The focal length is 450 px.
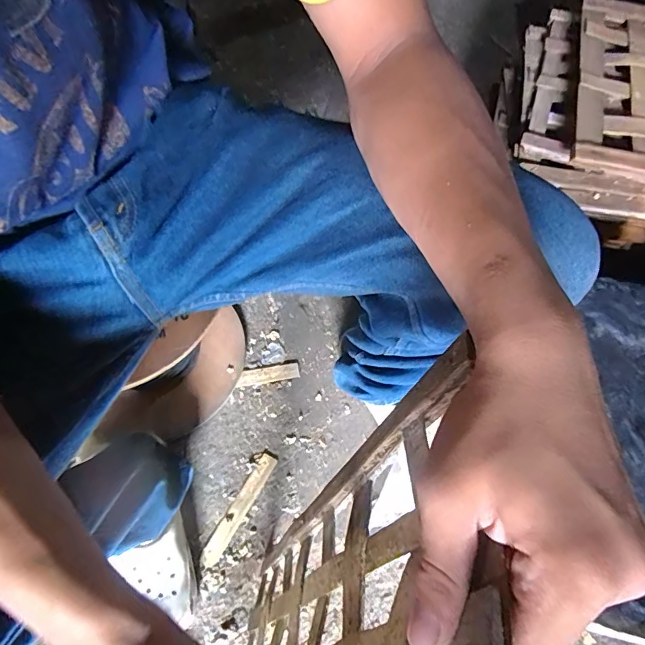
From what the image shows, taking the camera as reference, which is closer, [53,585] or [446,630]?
[446,630]

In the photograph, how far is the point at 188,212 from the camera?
1.190 ft

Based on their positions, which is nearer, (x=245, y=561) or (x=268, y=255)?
(x=268, y=255)

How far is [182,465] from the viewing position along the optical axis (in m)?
0.619

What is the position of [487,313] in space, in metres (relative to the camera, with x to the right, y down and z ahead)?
(0.071, -0.004, 0.197)

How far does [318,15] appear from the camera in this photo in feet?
0.947

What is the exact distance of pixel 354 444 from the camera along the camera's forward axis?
710 millimetres

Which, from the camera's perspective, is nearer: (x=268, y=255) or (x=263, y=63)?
(x=268, y=255)

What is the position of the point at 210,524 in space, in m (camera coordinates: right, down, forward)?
(-0.164, 0.295, 0.664)

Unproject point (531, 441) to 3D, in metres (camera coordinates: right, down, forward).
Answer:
(0.075, 0.043, 0.163)

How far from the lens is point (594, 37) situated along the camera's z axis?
2.315ft

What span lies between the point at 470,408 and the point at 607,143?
628 mm

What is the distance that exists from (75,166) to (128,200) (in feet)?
0.135

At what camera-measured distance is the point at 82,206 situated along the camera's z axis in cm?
33.5

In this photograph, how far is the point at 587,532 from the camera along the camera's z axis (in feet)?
0.490

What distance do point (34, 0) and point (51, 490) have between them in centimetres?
25.3

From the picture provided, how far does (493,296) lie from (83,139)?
11.71 inches

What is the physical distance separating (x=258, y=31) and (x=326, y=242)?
1.083 m

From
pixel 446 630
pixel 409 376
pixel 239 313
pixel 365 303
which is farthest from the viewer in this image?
pixel 239 313

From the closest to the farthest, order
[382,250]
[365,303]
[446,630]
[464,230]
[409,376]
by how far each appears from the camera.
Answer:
[446,630]
[464,230]
[382,250]
[365,303]
[409,376]

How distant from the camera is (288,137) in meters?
0.356

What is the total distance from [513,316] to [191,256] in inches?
10.19

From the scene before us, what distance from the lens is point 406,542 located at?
0.250 metres
